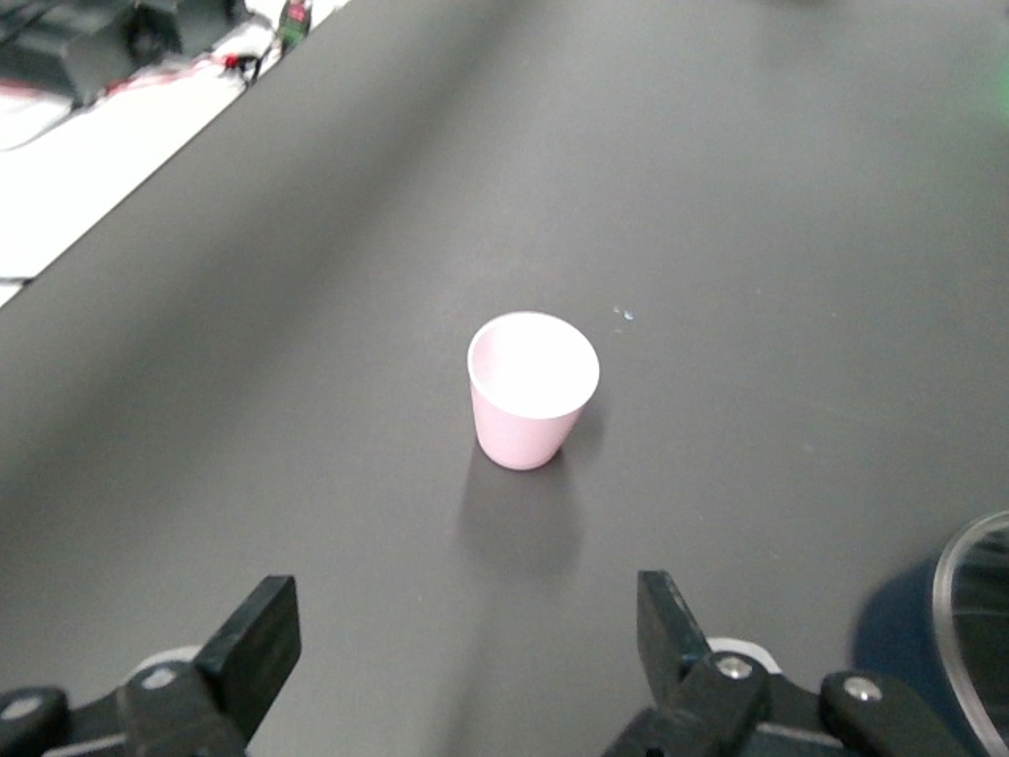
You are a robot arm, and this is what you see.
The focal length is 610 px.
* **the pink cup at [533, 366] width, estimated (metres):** 0.074
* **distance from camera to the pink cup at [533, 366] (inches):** 15.5
